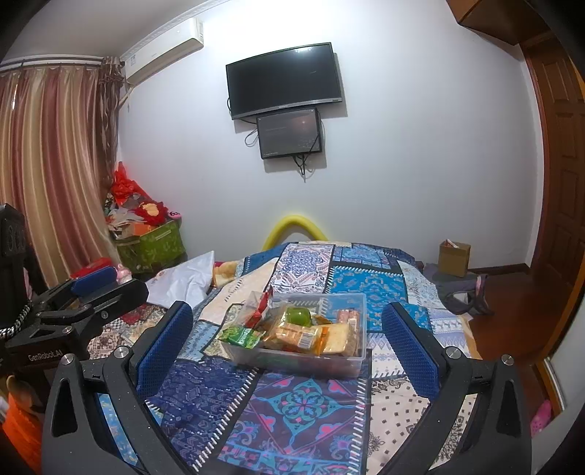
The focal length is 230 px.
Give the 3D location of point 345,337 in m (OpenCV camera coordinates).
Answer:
(0.090, 0.144, 0.313)

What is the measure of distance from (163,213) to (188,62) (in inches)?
51.00

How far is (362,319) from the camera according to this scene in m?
0.380

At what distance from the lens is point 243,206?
1.602 metres

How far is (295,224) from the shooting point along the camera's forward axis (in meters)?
1.537

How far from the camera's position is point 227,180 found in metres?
1.558

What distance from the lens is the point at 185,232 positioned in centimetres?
181.4

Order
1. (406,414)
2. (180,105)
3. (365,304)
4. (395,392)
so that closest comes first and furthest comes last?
1. (406,414)
2. (395,392)
3. (365,304)
4. (180,105)

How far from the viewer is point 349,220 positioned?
1.459m

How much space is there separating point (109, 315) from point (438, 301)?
69.0 cm

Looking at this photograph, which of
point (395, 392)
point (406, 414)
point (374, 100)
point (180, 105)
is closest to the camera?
point (406, 414)

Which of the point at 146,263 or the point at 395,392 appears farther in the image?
the point at 146,263

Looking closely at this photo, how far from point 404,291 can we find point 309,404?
1.307 feet

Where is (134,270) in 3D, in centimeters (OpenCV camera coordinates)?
(-120.9, 22.4, 150.6)

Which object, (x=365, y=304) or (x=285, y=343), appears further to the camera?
(x=365, y=304)

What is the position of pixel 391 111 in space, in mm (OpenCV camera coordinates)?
(650, -812, 1119)

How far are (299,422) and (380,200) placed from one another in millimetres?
1357

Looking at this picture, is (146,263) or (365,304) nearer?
(365,304)

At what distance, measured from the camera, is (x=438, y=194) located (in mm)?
1229

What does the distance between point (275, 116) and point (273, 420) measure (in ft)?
4.689

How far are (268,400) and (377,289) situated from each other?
40.2 cm

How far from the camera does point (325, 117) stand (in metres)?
1.242

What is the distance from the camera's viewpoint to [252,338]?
1.204 feet
